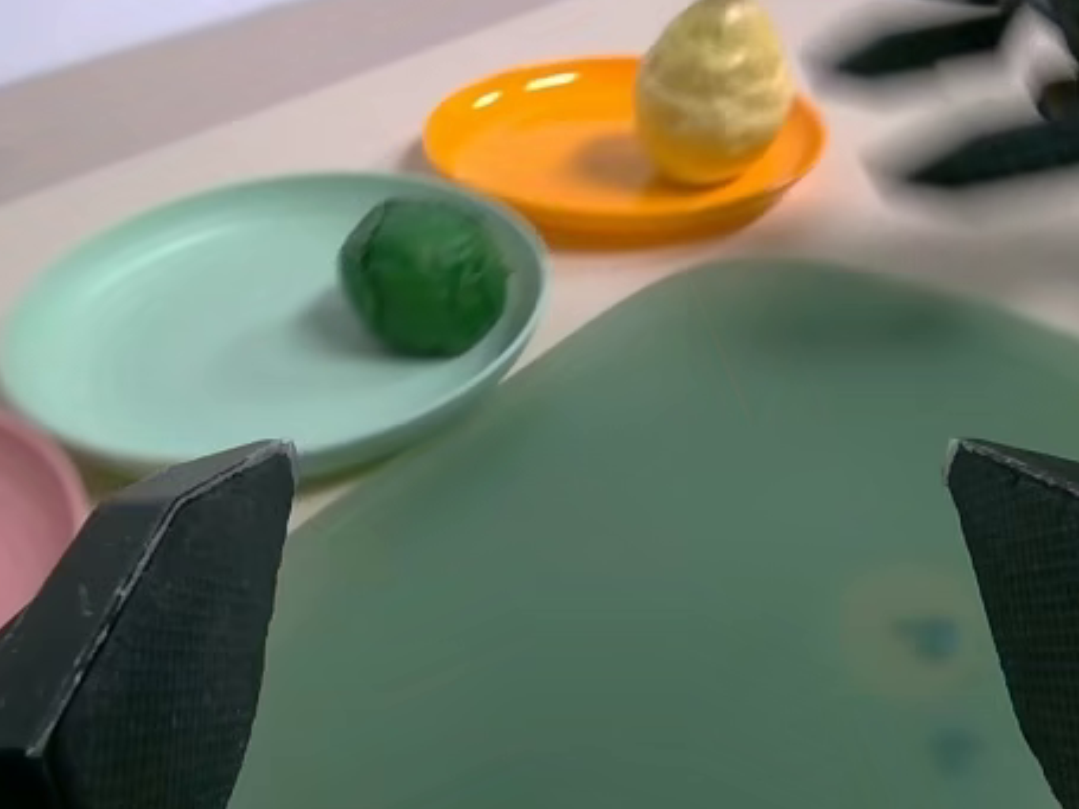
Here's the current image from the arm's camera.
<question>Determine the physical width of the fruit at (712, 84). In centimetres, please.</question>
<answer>7.2 cm</answer>
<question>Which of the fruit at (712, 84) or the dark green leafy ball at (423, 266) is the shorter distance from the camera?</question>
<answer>the dark green leafy ball</answer>
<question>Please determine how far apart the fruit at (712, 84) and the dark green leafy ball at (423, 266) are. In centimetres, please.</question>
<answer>17.0 cm</answer>
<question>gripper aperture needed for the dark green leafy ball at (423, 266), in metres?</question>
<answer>0.058 m</answer>
